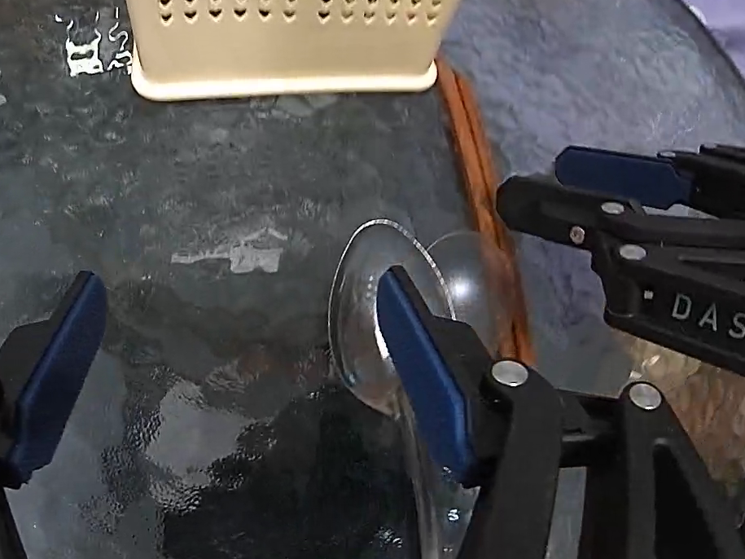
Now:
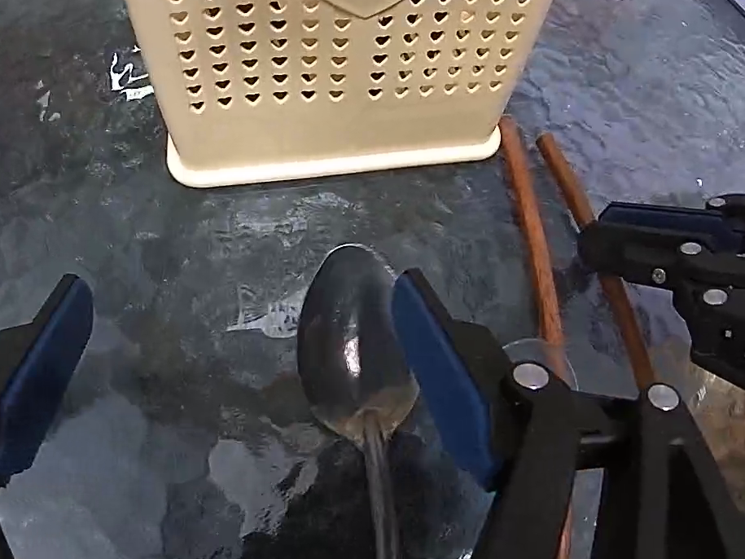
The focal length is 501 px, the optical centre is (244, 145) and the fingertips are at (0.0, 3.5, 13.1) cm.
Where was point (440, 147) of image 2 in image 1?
[381, 74]
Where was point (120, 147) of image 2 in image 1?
[72, 99]
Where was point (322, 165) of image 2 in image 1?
[274, 84]
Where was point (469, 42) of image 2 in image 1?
out of view
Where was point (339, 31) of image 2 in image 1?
out of view
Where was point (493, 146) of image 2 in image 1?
[429, 80]
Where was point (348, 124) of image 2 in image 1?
[298, 44]
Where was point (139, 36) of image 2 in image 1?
out of view
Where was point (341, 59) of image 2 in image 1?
out of view
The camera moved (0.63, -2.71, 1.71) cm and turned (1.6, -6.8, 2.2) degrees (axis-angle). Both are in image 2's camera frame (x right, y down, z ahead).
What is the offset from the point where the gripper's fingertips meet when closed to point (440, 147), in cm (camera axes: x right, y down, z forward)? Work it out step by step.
Same point in image 1: (381, 74)
Lens distortion: small
Corrected for the turn = (381, 74) rotated by (-1.6, 6.8, -2.2) degrees = (444, 79)
Disparity in y = 79 - 147 = -68 px
Pixels from centre = 79 - 145 = -66 px
Depth = (focal length · move down - pixels from centre · move ahead) / disparity = (501 · (-2.71) - (-66) · 1.71) / (-68) = (-1357.71 - (-112.86)) / (-68) = -1244.85 / (-68) = 18.3 cm
Right of the camera ≈ 7.6 cm
Down from the camera ≈ 0.1 cm
From the fingertips = (right, down, depth) - fingertips = (7.6, 0.1, 18.3) - (0.0, 3.5, 13.1) = (7.6, -3.4, 5.2) cm
Would the fingertips close on that exact spot? no
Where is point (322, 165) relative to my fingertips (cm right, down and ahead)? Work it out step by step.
Same point in image 1: (274, 84)
Lens distortion: small
Corrected for the turn = (274, 84) rotated by (-1.6, 6.8, -2.2) degrees = (332, 95)
Disparity in y = 95 - 165 = -70 px
Pixels from centre = 95 - 145 = -50 px
Depth = (focal length · move down - pixels from centre · move ahead) / disparity = (501 · (-2.71) - (-50) · 1.71) / (-70) = (-1357.71 - (-85.5)) / (-70) = -1272.21 / (-70) = 18.2 cm
Right of the camera = (x - centre x) · depth / focal length = (322 - 244) · 18.2 / 501 = 2.8 cm
Down from the camera = (y - centre y) · depth / focal length = (165 - 145) · 18.2 / 501 = 0.7 cm
From the fingertips = (right, down, depth) - fingertips = (2.8, 0.7, 18.2) - (0.0, 3.5, 13.1) = (2.8, -2.8, 5.1) cm
Would the fingertips close on that exact spot? no
